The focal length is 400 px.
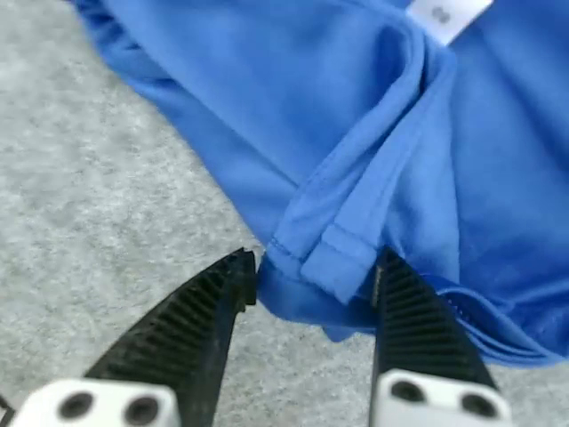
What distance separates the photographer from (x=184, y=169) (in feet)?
0.49

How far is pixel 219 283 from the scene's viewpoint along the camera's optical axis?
117mm

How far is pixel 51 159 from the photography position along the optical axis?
0.15 metres

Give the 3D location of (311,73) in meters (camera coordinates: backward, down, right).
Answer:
(-0.128, -0.043, 0.010)

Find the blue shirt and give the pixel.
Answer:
[356, 115]

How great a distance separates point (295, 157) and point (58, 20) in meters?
0.09

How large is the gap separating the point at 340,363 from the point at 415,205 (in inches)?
3.70

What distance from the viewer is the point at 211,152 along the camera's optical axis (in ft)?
0.46

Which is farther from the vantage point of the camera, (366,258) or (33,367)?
(33,367)

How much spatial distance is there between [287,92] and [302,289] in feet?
0.21

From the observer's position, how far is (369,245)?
0.426ft

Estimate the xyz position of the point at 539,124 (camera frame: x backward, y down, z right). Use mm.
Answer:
(-134, -27, 86)

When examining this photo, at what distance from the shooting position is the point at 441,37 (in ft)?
0.40

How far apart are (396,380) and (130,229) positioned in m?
0.12

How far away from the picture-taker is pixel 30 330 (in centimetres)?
18.5

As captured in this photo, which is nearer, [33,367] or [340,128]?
[340,128]

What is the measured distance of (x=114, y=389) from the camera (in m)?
0.08
